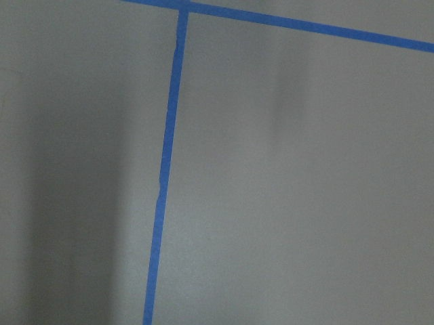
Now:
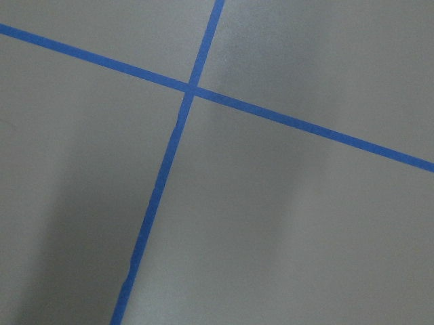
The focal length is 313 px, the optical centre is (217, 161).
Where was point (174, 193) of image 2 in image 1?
[187, 113]
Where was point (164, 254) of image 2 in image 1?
[188, 169]
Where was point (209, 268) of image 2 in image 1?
[231, 175]
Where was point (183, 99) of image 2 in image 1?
[178, 17]
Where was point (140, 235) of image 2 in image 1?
[163, 156]
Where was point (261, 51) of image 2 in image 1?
out of view
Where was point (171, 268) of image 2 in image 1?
[197, 180]
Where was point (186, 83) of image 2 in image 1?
[179, 0]
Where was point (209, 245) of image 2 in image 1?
[228, 155]
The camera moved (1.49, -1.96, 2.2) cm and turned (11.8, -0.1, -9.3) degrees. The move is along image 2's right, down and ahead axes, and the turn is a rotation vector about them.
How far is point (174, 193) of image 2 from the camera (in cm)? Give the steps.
In image 1: (187, 113)
Lens distortion: small
Corrected for the turn = (187, 113) rotated by (-11.8, 0.1, 9.3) degrees = (191, 173)
Shift in y = 173 - 193 = -20 px
Pixels from centre = 173 - 161 = 12 px
Depth = (focal length * move down - pixels from centre * move ahead) / shift = (313 * (-1.96) - 12 * 2.2) / (-20) = (-613.48 - 26.4) / (-20) = -639.88 / (-20) = 32.0 cm
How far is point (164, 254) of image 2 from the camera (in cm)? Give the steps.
In image 1: (188, 169)
Lens distortion: small
Corrected for the turn = (188, 169) rotated by (-11.8, 0.1, 9.3) degrees = (182, 230)
Shift in y = 230 - 254 = -24 px
Pixels from centre = 230 - 161 = 69 px
Depth = (focal length * move down - pixels from centre * move ahead) / shift = (313 * (-1.96) - 69 * 2.2) / (-24) = (-613.48 - 151.8) / (-24) = -765.28 / (-24) = 31.9 cm
